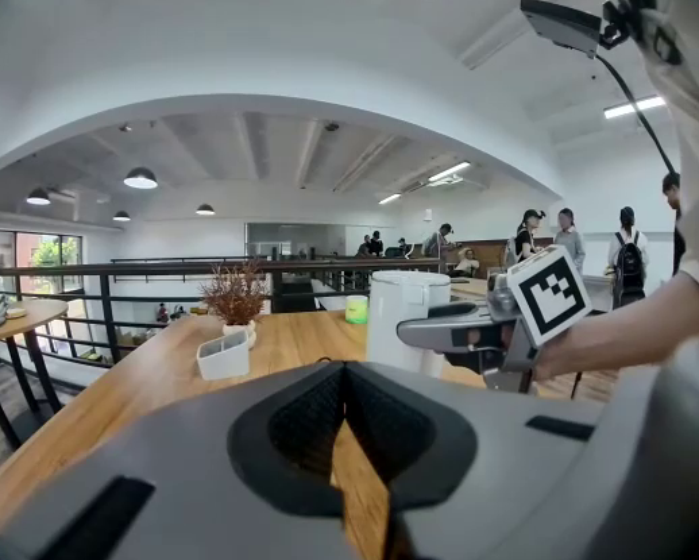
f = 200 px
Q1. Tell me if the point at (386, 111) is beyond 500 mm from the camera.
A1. Yep

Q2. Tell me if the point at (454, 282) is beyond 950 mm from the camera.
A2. Yep

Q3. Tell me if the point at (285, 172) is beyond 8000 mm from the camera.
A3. Nope

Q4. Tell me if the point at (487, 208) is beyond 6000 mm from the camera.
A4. Nope

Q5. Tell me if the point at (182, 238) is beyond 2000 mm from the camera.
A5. Yep

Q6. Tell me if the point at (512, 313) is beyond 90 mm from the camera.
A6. Yep

